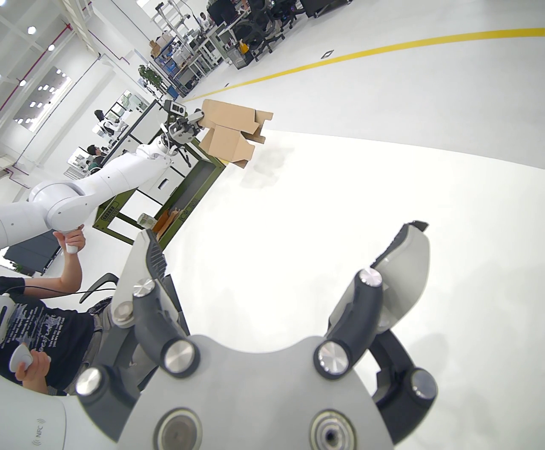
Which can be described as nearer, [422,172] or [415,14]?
[422,172]

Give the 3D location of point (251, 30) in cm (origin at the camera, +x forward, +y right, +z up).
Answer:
(285.1, -21.8, 267.1)

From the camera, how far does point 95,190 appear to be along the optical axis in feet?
1.945

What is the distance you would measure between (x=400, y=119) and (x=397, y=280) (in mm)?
1430

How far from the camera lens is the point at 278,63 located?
8.754 ft

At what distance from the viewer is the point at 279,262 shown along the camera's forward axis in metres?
0.425

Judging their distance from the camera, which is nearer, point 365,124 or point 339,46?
point 365,124

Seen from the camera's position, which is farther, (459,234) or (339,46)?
(339,46)

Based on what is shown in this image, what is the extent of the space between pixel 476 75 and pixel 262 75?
95.53 inches

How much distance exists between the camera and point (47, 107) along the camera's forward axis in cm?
386.0

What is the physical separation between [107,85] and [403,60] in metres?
5.439

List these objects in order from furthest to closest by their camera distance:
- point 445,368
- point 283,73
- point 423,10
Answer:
point 283,73
point 423,10
point 445,368

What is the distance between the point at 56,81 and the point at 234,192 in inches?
236.39

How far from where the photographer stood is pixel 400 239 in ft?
0.271

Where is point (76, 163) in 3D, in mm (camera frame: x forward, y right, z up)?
(3842, -3759, 988)

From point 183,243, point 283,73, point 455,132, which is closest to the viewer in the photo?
point 183,243

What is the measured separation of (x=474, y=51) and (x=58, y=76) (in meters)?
6.579

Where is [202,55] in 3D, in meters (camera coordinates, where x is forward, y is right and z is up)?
(3.993, -1.287, 3.194)

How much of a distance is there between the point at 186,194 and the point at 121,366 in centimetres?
130.6

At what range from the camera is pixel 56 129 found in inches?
151.11

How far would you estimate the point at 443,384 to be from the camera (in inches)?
7.85

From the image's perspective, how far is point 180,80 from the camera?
4.118 metres

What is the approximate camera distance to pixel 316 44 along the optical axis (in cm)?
231.3
